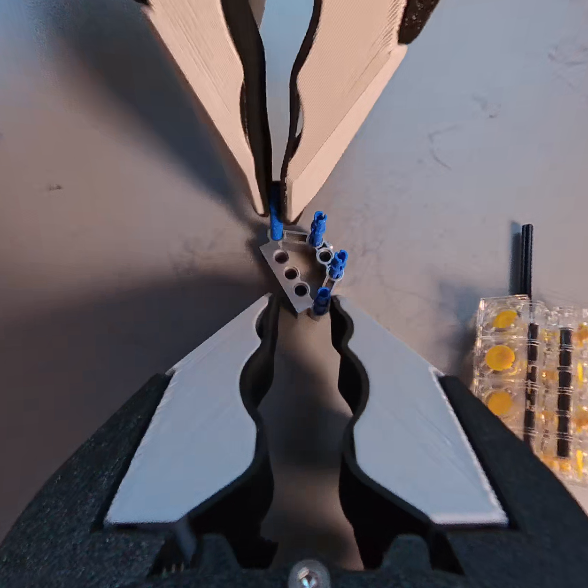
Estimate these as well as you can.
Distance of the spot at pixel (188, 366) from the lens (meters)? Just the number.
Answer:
0.098
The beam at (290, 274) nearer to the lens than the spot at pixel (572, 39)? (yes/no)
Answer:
yes
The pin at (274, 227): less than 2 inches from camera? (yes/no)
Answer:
no
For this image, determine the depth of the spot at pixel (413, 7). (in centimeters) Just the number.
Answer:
8.8
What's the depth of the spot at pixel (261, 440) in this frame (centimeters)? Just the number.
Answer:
7.5
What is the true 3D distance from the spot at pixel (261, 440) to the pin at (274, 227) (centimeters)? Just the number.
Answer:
9.0
